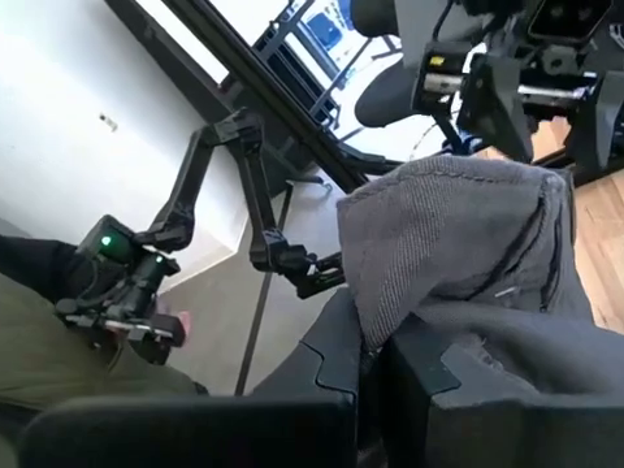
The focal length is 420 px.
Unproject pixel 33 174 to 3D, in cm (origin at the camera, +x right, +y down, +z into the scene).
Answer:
(-171.1, -36.3, 260.7)

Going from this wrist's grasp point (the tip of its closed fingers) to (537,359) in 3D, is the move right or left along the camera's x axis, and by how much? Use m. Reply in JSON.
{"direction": "right", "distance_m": 0.038}

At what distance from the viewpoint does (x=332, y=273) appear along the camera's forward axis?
87.1 cm

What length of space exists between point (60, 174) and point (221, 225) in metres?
1.05

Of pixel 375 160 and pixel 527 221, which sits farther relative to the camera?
pixel 375 160

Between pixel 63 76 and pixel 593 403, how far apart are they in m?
2.89

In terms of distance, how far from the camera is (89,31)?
8.363 ft

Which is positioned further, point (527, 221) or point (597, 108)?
point (597, 108)

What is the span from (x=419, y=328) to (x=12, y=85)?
9.029 feet

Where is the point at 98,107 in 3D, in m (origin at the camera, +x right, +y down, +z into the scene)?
(-1.257, -0.746, 2.494)

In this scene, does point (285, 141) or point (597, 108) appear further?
point (285, 141)

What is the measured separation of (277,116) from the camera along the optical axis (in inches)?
23.37

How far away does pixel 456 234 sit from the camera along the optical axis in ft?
0.30

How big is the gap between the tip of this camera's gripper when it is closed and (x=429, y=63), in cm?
25.4

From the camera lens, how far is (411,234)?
0.09 meters

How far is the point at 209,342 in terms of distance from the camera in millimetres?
2553

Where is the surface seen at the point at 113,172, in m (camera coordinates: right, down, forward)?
(-1.196, -0.373, 2.563)

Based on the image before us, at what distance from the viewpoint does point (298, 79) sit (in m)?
2.86

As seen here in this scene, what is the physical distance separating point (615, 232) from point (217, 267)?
111.41 inches

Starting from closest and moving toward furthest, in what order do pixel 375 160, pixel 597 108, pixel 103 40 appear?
pixel 597 108, pixel 375 160, pixel 103 40

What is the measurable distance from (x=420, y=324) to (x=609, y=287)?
537 mm

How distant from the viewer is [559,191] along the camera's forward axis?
98 millimetres

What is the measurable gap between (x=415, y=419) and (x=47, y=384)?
697 mm

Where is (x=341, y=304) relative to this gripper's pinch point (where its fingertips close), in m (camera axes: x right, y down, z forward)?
(-0.007, -0.003, -0.015)

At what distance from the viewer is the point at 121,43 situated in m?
2.67

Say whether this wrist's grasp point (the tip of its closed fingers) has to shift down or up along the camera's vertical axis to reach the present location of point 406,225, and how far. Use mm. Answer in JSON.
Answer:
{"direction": "up", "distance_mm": 21}

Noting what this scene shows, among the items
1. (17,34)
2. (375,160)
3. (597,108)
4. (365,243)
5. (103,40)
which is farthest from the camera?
(103,40)
